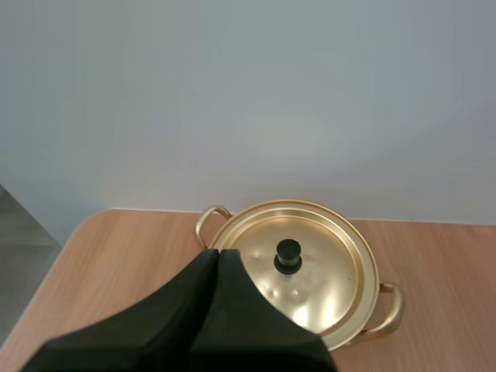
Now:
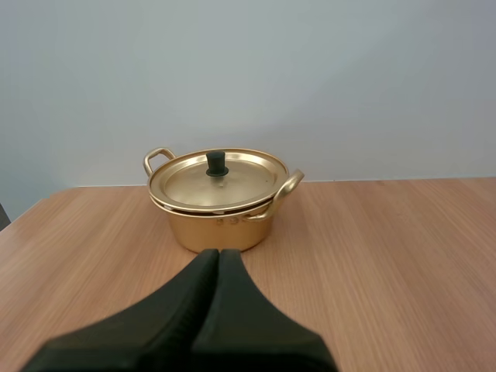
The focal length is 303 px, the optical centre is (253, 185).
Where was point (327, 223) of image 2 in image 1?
[407, 301]
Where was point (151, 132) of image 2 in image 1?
[196, 164]
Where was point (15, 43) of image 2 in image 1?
[18, 68]
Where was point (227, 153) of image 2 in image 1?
[294, 213]
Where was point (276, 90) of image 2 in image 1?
[362, 129]
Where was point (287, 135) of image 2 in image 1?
[365, 175]
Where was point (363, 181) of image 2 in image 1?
[447, 224]
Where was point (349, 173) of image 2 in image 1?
[431, 213]
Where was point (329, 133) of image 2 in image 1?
[419, 175]
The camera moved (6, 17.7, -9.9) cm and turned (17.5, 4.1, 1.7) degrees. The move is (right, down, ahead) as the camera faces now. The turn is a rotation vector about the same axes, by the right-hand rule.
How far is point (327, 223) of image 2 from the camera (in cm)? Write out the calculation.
Same point in image 1: (407, 301)
Lens distortion: small
Without the rotation = (407, 301) rotated by (-17.5, -4.1, -1.7) degrees = (411, 413)
Parallax in y = 413 - 223 = 190 px
Pixels from centre = 413 - 185 = 228 px
Depth = (focal length · move down - pixels from centre · move ahead) / parallax = (303 · 17.7 - 228 · (-9.9)) / 190 = (5363.1 - (-2257.2)) / 190 = 7620.3 / 190 = 40.1 cm
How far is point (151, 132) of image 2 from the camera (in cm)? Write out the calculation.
Same point in image 1: (196, 164)
Lens distortion: small
Without the rotation = (196, 164) rotated by (-17.5, -4.1, -1.7) degrees = (172, 261)
Parallax in y = 261 - 132 = 129 px
Pixels from centre = 261 - 185 = 76 px
Depth = (focal length · move down - pixels from centre · move ahead) / parallax = (303 · 17.7 - 76 · (-9.9)) / 129 = (5363.1 - (-752.4)) / 129 = 6115.5 / 129 = 47.4 cm
